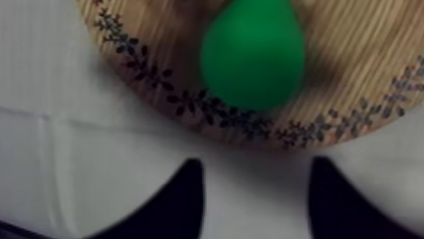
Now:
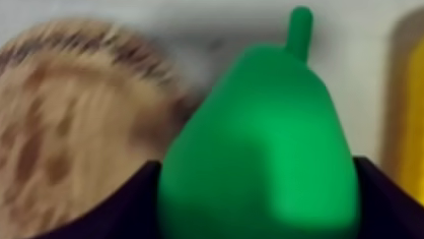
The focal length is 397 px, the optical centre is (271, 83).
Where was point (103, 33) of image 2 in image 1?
out of view
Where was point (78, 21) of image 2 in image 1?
out of view
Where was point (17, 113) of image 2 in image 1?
out of view
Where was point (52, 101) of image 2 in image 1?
out of view
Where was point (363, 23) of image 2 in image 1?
out of view
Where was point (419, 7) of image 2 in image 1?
out of view
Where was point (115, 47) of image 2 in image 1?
out of view
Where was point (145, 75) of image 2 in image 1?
out of view
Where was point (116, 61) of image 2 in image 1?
out of view
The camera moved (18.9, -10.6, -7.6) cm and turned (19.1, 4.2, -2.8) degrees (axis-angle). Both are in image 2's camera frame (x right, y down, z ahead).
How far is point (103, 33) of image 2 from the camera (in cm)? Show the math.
Same point in image 1: out of view, so can't triangulate
Estimated depth ≈ 34.8 cm
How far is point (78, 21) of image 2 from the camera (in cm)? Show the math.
Same point in image 1: out of view, so can't triangulate
Estimated depth ≈ 34.8 cm
